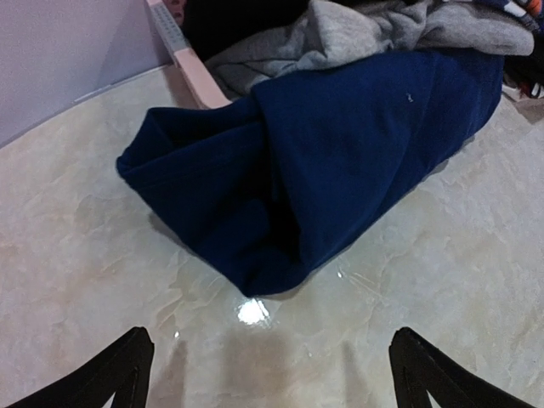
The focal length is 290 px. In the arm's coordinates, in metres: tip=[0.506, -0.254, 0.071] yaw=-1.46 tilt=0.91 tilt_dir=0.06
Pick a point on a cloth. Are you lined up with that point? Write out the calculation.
Cloth: at (333, 36)
Going straight down, the gripper lands at: (263, 345)
Offset right in the image ≈ 0.024 m
Offset up in the image ≈ 0.117 m
Image right, in the arm's axes = (cos(yaw), sin(yaw)) = (cos(-1.46), sin(-1.46)) = (0.111, -0.994)
Image up, in the arm's axes = (-sin(yaw), cos(yaw)) = (0.994, 0.111)
Move = offset right × image right + offset up × image up = 0.024 × (0.111, -0.994) + 0.117 × (0.994, 0.111) = (0.119, -0.011) m
New position = tip + move = (0.506, -0.254) + (0.119, -0.011) = (0.625, -0.265) m
Distance to move = √(0.119² + (-0.011)²) = 0.120 m
Lined up (within 0.02 m)? 0.120 ≥ 0.02, so no
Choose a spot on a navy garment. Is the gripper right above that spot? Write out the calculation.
Navy garment: at (331, 163)
Going straight down, the gripper lands at: (263, 345)
Offset right in the image ≈ 0.027 m
Offset up in the image ≈ 0.076 m
Image right, in the arm's axes = (cos(yaw), sin(yaw)) = (cos(-1.46), sin(-1.46)) = (0.111, -0.994)
Image up, in the arm's axes = (-sin(yaw), cos(yaw)) = (0.994, 0.111)
Move = offset right × image right + offset up × image up = 0.027 × (0.111, -0.994) + 0.076 × (0.994, 0.111) = (0.079, -0.018) m
New position = tip + move = (0.506, -0.254) + (0.079, -0.018) = (0.585, -0.272) m
Distance to move = √(0.079² + (-0.018)²) = 0.081 m
Lined up (within 0.02 m)? 0.081 ≥ 0.02, so no
